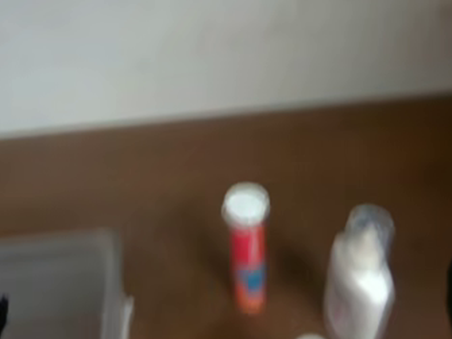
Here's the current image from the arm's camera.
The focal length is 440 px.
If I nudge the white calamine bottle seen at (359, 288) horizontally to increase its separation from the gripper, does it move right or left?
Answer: Right.
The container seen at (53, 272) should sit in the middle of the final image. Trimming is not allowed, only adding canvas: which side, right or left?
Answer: Left.
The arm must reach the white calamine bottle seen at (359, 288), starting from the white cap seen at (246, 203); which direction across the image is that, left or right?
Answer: Right.
